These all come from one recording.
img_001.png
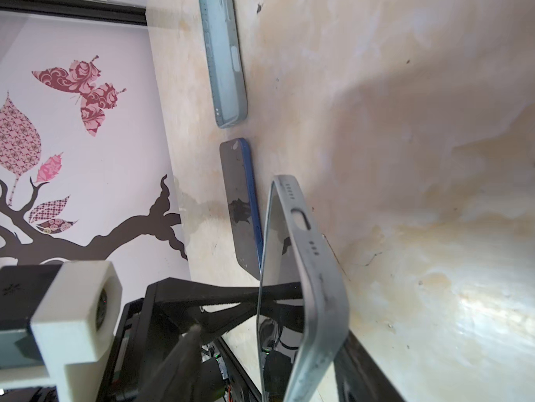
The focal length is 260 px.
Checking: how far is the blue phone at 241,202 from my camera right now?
11.5in.
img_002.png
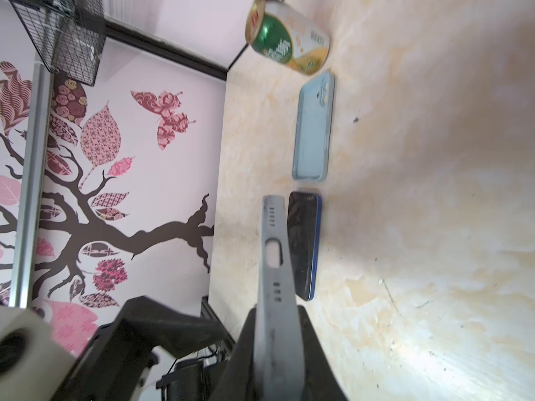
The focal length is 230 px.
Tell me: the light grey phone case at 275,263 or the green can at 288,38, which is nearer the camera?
The light grey phone case.
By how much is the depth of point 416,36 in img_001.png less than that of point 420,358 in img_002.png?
3.5in.
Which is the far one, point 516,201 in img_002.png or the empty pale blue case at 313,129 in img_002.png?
The empty pale blue case at 313,129 in img_002.png.
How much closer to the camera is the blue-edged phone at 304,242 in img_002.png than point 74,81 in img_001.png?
12.1in.
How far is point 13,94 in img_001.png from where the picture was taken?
23.1in.
